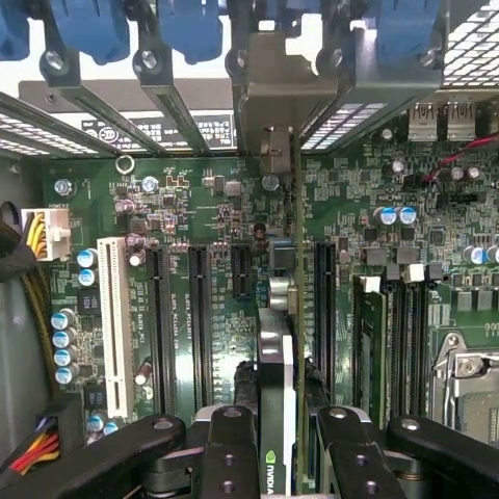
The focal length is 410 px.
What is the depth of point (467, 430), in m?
0.213
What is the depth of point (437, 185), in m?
0.185
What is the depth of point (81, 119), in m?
0.123
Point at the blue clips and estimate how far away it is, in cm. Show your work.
Location: (90, 27)
Endpoints: (59, 32), (129, 32)
Apparent span = 129 - 59 = 70 px
Physical span ≈ 1.3 cm
Depth = focal length × physical span / apparent span = 410 × 1.3 / 70 = 7.6 cm
